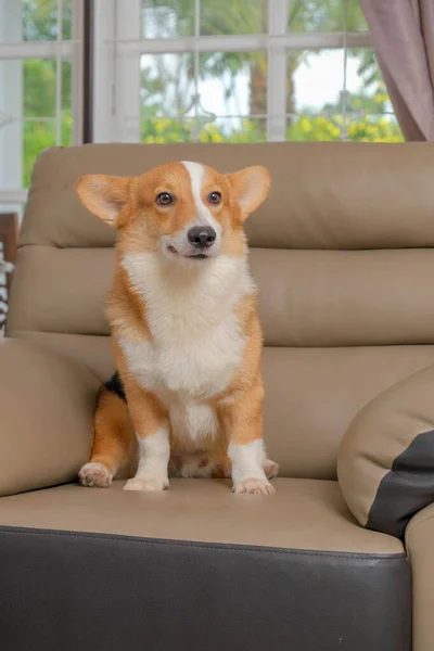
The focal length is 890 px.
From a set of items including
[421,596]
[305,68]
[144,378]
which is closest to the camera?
[421,596]

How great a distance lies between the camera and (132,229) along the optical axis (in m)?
1.81

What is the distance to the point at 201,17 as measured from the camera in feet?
10.0

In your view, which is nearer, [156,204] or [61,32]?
[156,204]

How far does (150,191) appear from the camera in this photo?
1.77m

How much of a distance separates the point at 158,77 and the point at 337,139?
2.19 ft

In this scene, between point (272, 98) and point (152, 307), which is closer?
point (152, 307)

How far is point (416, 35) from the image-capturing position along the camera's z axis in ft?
8.63

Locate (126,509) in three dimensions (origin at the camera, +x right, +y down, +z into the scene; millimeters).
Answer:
(-145, 294, 1425)

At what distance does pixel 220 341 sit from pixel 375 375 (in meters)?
0.41

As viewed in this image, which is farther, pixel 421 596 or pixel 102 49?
pixel 102 49

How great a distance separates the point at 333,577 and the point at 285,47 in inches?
85.3

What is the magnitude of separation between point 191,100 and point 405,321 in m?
1.40

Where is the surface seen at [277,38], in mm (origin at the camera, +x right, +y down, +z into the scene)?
(201, -958, 2975)

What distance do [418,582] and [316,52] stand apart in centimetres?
214

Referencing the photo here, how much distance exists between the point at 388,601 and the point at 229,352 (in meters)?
0.64

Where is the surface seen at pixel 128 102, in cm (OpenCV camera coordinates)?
(-31, -78, 312)

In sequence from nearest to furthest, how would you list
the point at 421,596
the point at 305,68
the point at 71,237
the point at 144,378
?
the point at 421,596 < the point at 144,378 < the point at 71,237 < the point at 305,68

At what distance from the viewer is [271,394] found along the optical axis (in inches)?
78.2

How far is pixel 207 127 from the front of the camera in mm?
3062

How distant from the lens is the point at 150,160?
86.0 inches

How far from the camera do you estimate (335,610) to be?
1227mm

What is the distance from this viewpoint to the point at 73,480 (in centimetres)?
176
